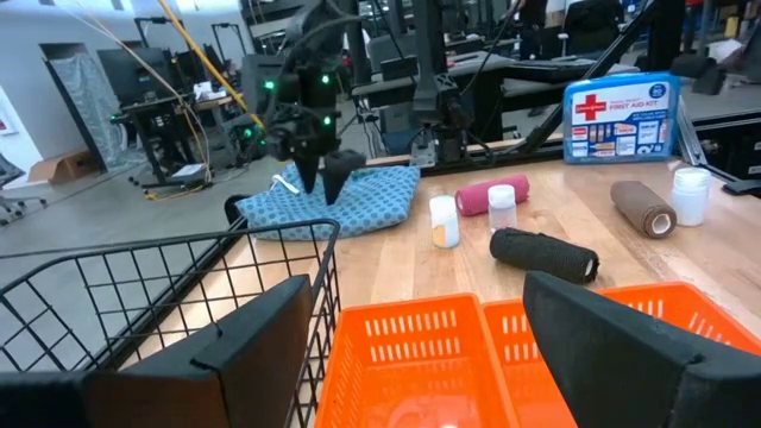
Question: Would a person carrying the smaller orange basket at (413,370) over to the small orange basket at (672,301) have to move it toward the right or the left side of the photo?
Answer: Right

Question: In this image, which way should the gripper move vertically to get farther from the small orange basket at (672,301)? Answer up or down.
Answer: Up

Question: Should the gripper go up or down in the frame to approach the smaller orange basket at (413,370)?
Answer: Down

